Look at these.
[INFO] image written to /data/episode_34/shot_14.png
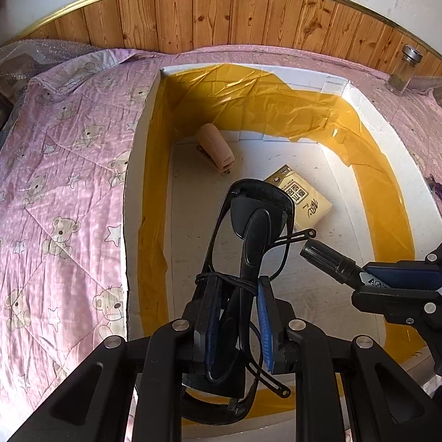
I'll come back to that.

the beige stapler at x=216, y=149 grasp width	0.029 m.
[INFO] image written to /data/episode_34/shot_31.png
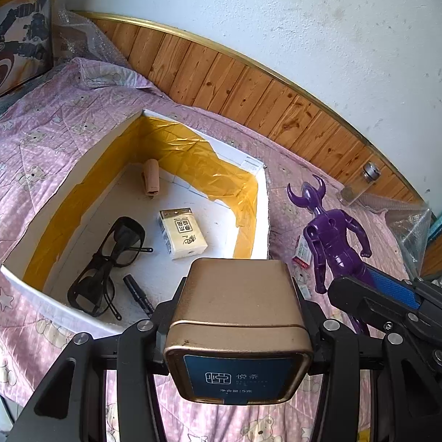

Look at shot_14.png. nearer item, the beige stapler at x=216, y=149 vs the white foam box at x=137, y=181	The white foam box.
